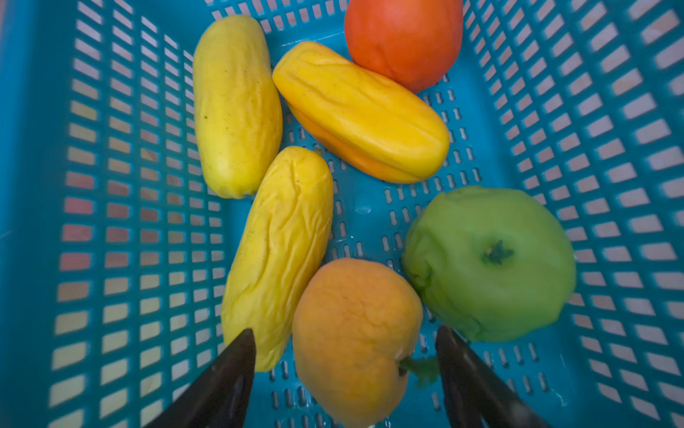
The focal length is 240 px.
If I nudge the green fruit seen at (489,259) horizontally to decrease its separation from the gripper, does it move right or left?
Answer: Left.
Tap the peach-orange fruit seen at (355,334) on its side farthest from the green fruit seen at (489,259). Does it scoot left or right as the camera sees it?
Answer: Right.
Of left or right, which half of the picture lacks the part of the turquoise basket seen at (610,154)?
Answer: Left.
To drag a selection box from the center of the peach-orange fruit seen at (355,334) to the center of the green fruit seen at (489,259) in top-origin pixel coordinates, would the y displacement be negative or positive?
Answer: Negative.
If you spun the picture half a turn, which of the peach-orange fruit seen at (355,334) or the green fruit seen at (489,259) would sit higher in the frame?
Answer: The peach-orange fruit.
